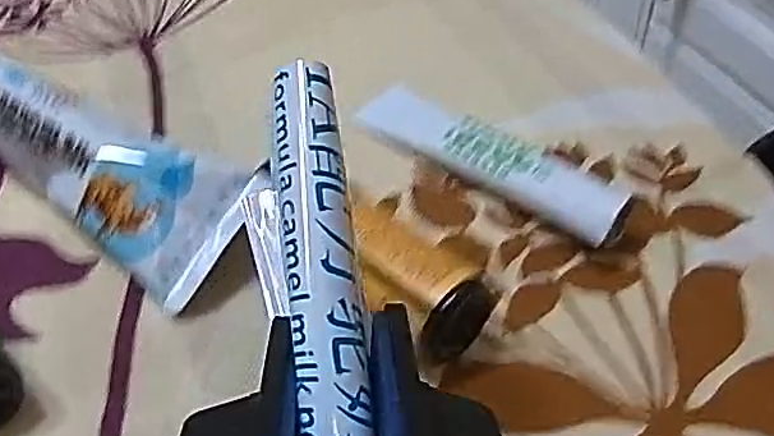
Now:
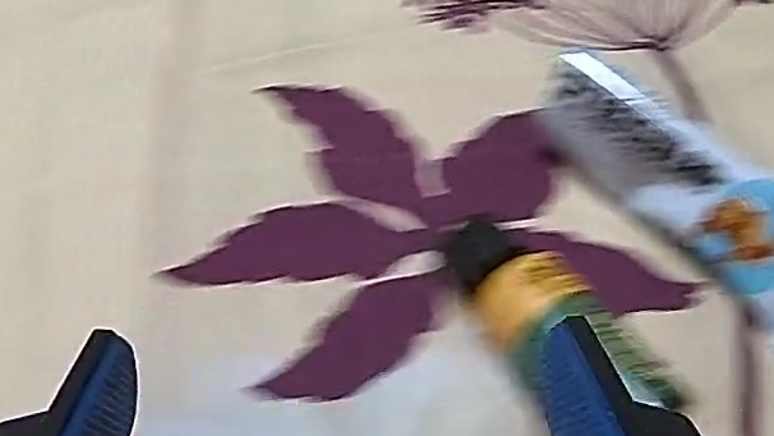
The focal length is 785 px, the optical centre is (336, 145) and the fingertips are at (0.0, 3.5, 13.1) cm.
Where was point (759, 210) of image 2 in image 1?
[122, 182]
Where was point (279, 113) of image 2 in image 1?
out of view
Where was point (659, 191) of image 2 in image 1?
[60, 179]
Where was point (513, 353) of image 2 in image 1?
out of view
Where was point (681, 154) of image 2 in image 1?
[61, 141]
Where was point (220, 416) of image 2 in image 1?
out of view
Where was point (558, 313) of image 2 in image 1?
out of view
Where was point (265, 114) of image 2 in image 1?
out of view
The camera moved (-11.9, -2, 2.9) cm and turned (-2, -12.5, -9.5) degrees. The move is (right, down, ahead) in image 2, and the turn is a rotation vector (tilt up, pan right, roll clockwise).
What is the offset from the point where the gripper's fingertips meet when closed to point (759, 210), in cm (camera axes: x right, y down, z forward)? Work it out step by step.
Same point in image 1: (122, 182)
Lens distortion: too large to triangulate
Estimated depth ≈ 18.0 cm
Right of the camera ≈ 10.8 cm
Down from the camera ≈ 1.6 cm
Offset = (right, down, depth) - fingertips = (10.8, 1.6, 18.0) - (0.0, 3.5, 13.1) = (10.8, -1.9, 4.9) cm
If I closed now, would that point be between the fingertips? no
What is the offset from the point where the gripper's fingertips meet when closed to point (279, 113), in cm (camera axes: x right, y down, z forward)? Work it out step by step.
Same point in image 1: out of view, so can't triangulate
Estimated depth ≈ 24.8 cm
Right of the camera = (x - centre x) · depth / focal length = (279 - 336) · 24.8 / 785 = -1.8 cm
Down from the camera = (y - centre y) · depth / focal length = (113 - 145) · 24.8 / 785 = -1.0 cm
Offset = (right, down, depth) - fingertips = (-1.8, -1.0, 24.8) - (0.0, 3.5, 13.1) = (-1.8, -4.5, 11.7) cm
If I closed now, would that point be between the fingertips? no
